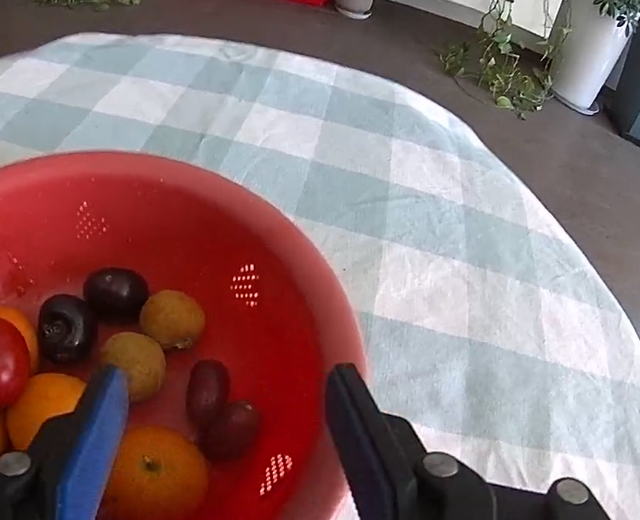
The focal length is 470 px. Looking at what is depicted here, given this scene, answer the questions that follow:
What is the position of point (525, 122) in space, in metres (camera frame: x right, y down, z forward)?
(0.743, -0.467, 1.502)

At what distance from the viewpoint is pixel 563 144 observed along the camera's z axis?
1.487 m

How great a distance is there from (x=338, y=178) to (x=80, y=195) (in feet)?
0.533

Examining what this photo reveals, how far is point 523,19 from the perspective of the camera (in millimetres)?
1496

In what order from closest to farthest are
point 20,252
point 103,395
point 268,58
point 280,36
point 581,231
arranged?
point 103,395
point 20,252
point 268,58
point 581,231
point 280,36

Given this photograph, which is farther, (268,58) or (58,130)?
(268,58)

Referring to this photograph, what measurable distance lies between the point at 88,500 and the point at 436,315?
0.200 meters

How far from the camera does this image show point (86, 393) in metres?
0.095

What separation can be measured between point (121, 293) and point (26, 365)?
57mm

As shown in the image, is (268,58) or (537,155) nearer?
(268,58)

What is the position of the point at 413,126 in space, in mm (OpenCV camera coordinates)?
(77, -104, 359)

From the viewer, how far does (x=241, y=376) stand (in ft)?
0.610

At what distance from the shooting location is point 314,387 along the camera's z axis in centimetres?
15.0

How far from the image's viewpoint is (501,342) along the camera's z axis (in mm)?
240

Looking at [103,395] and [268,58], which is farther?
[268,58]

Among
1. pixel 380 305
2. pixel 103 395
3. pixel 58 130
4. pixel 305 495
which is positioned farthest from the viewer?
pixel 58 130

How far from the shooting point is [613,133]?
1.716 m

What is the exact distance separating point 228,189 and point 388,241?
0.112 metres

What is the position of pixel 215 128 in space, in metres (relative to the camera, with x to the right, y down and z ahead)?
(-0.070, -0.090, 0.306)

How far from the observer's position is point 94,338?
179 millimetres

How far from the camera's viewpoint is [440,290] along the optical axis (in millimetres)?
254

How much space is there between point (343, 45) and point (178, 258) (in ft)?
5.085

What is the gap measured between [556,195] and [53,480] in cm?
143.1
